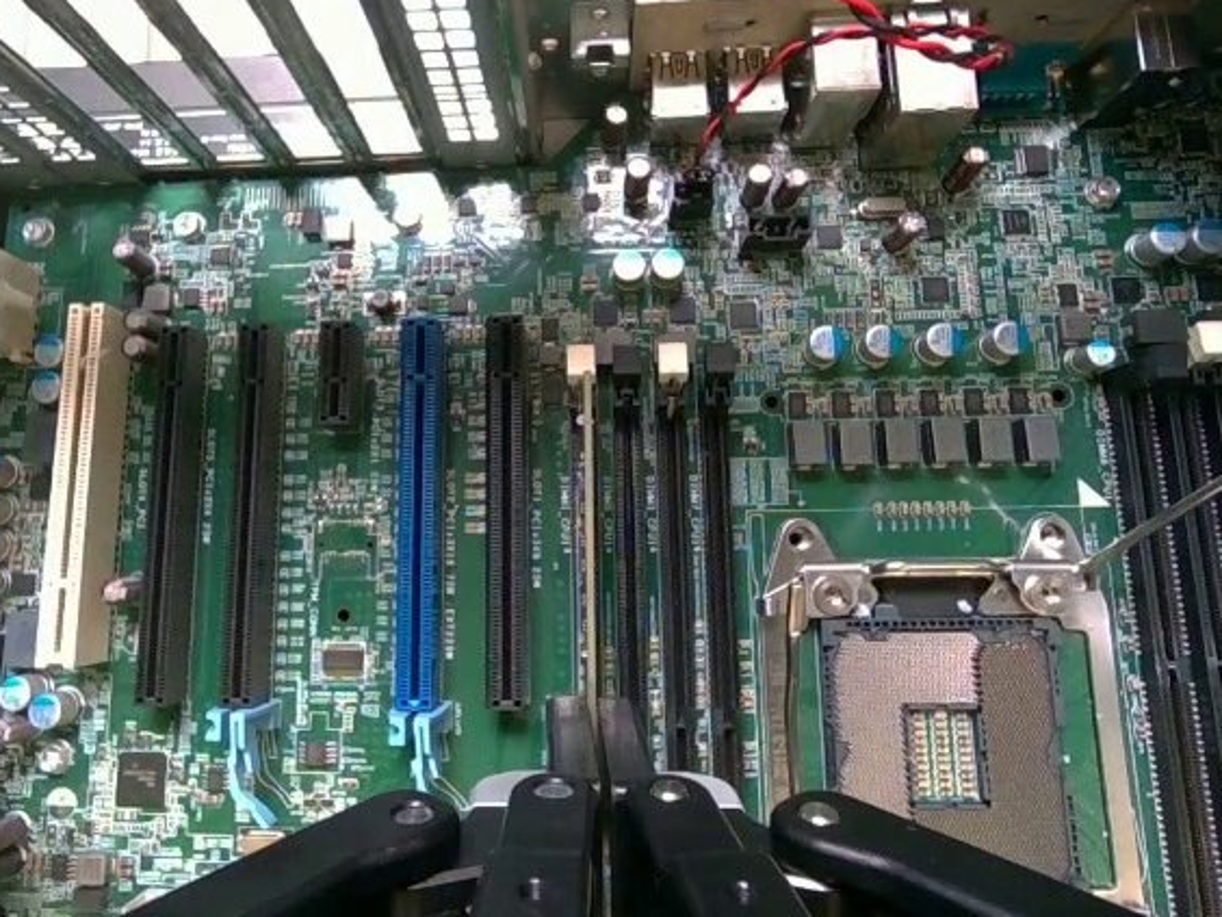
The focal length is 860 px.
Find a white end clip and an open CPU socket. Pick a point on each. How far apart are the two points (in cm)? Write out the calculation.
White end clip: at (581, 360), depth ≈ 18.9 cm
Open CPU socket: at (943, 712), depth ≈ 18.6 cm
Gap in the image plane ≈ 11.1 cm
Depth gap = 18.9 - 18.6 = 0.3 cm
Distance = sqrt(gap in the image plane^2 + depth gap^2) = sqrt(11.1^2 + 0.3^2) = 11.1 cm
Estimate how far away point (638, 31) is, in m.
0.195
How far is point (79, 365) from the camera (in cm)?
20.3
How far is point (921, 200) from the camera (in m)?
0.210
